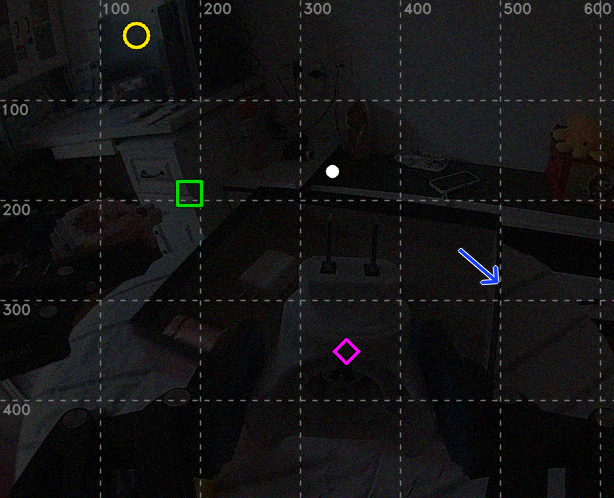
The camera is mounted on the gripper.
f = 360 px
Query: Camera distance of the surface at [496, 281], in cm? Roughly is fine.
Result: 26
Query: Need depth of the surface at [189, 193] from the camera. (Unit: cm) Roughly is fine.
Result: 109
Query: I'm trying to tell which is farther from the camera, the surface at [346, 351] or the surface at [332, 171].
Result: surface at [332, 171]
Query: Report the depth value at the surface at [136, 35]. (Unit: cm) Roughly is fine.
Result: 124
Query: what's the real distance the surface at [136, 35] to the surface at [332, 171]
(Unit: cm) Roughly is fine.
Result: 106
